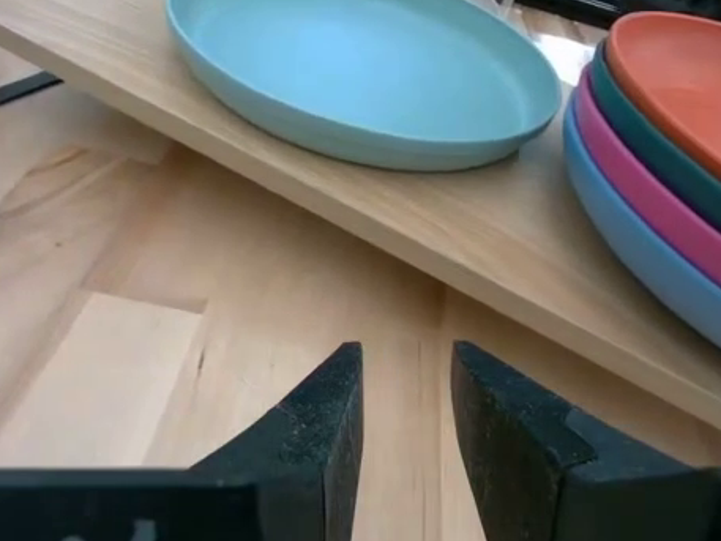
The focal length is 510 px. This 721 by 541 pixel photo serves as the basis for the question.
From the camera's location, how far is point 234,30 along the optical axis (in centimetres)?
24.7

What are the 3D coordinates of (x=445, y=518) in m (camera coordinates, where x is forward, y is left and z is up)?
(0.165, -0.028, -0.080)

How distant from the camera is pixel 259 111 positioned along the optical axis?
0.194 metres

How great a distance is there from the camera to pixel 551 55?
0.462 metres

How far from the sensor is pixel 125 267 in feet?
0.671

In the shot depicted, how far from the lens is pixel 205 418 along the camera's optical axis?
170mm

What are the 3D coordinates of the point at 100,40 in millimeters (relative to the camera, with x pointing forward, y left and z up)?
(220, 112, 99)

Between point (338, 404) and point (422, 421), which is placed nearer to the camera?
point (338, 404)

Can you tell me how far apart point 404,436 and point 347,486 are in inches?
4.29

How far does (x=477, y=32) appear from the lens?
0.278 m

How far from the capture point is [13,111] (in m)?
0.252

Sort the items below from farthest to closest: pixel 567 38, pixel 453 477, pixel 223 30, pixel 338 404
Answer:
pixel 567 38 → pixel 223 30 → pixel 453 477 → pixel 338 404

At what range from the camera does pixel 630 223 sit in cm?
15.6

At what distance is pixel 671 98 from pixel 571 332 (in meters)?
0.126

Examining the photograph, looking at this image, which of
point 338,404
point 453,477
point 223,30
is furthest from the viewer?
point 223,30

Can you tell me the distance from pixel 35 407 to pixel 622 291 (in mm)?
200

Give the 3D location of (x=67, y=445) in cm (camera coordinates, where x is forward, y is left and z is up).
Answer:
(15.5, 8.9, -5.3)

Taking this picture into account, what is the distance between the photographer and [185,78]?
0.708ft

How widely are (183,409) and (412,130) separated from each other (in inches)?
5.81

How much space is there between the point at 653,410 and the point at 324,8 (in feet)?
0.850

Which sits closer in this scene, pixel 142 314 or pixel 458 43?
pixel 142 314

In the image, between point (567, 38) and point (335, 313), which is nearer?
point (335, 313)

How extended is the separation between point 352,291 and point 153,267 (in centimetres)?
8.2
